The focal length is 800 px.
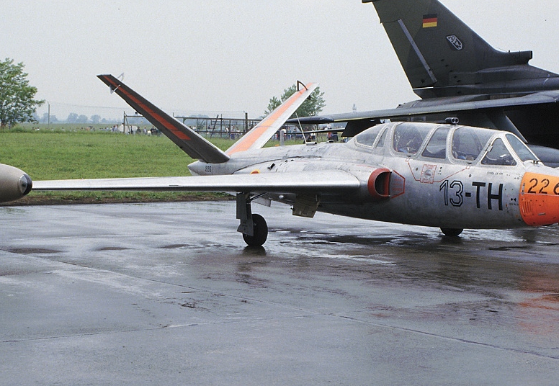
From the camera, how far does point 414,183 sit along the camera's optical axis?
12003 mm

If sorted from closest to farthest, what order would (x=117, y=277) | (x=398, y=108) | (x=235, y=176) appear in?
(x=117, y=277) → (x=235, y=176) → (x=398, y=108)

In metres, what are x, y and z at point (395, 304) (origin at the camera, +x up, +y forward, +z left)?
(-1.08, 7.71, -1.12)

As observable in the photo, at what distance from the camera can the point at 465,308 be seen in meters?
7.53

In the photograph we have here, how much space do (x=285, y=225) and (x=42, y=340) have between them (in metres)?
10.7

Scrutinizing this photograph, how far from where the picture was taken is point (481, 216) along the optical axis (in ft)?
36.7

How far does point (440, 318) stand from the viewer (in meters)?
7.04

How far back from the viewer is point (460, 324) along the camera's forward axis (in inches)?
268

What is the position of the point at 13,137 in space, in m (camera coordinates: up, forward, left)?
(2.96, 43.53, 14.32)

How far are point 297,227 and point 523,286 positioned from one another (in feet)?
24.5

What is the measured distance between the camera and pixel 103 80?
14.1m

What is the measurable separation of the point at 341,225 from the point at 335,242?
3.24 metres

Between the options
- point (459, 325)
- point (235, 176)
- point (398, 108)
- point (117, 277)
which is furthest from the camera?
point (398, 108)

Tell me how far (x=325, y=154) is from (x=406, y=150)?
1.68 meters

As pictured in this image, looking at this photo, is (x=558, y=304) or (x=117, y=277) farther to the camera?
(x=117, y=277)

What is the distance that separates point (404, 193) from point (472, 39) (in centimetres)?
1202

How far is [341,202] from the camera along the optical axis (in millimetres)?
12739

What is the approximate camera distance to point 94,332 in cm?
640

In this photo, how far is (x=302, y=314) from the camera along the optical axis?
7.20m

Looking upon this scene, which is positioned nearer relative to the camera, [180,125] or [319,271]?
[319,271]

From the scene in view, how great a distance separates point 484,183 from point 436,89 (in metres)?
12.9

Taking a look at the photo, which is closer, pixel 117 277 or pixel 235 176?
pixel 117 277

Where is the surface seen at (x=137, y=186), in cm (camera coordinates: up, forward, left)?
(10, 1144, 202)
